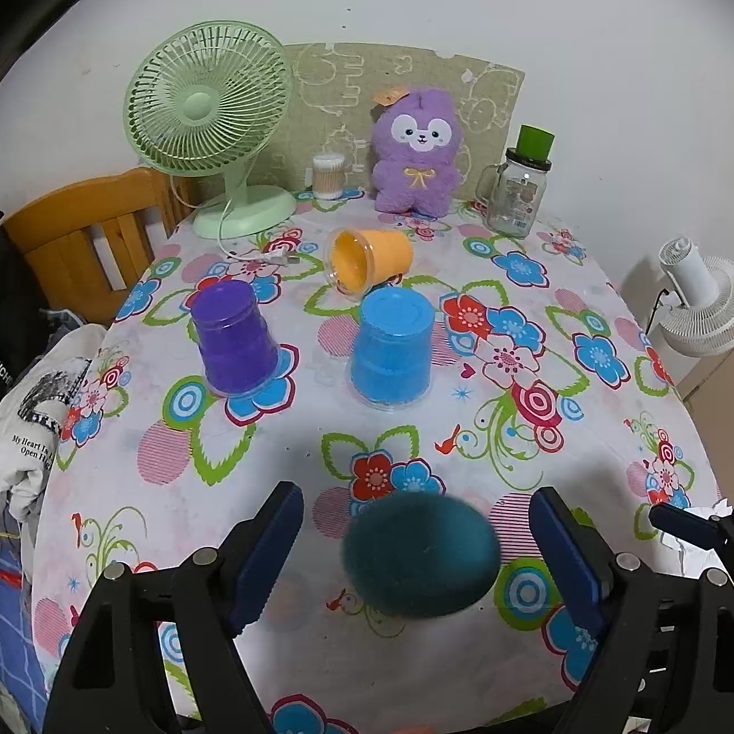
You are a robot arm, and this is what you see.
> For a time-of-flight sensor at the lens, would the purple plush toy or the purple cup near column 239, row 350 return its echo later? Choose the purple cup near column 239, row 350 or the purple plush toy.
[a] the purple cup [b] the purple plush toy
b
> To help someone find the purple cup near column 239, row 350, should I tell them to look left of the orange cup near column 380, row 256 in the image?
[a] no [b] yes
b
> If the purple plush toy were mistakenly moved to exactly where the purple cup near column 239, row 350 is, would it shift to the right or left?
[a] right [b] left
b
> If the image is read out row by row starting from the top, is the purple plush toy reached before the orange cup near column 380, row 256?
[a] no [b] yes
b
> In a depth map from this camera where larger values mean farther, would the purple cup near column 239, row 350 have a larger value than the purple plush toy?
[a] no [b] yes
a
